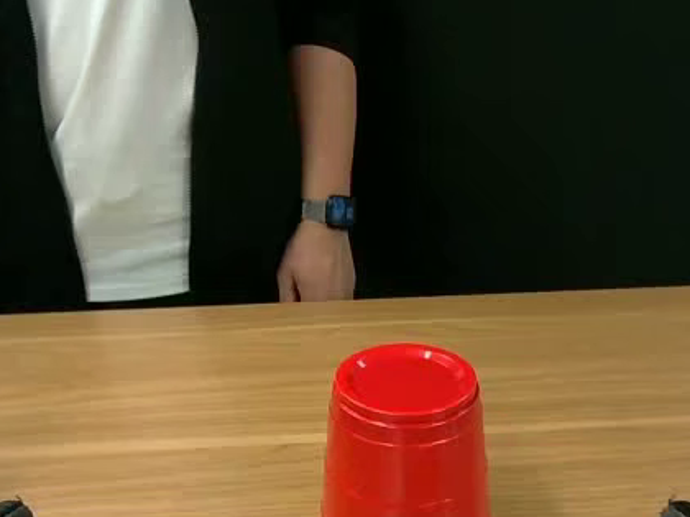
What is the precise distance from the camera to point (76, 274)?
684 mm

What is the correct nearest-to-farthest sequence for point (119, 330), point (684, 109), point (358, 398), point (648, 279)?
point (358, 398)
point (119, 330)
point (684, 109)
point (648, 279)

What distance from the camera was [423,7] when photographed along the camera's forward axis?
0.809m

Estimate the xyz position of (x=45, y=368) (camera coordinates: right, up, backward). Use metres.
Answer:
(-0.254, -0.093, -0.531)

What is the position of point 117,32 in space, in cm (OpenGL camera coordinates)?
(-21.2, 21.1, -60.8)

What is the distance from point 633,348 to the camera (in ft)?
1.713

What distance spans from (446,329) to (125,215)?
347 mm

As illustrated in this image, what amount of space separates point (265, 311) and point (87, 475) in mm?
259

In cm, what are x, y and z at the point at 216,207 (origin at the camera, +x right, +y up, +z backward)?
(-13.4, 5.2, -66.8)

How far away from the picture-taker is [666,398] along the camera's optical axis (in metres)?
0.450

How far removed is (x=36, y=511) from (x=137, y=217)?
35.7 cm

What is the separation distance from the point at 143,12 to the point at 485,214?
1.665 feet

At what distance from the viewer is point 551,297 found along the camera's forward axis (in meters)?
0.625

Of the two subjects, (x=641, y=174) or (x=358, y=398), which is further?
(x=641, y=174)

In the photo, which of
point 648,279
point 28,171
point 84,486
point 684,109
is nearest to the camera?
point 84,486

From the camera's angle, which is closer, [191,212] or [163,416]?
[163,416]

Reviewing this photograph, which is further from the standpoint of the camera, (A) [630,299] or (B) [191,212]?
(B) [191,212]

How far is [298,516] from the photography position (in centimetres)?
35.3

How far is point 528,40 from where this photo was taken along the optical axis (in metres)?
0.833

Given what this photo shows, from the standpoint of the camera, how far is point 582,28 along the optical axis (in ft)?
2.743

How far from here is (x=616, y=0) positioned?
32.72 inches

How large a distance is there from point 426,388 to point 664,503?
7.51 inches

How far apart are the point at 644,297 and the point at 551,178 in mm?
311
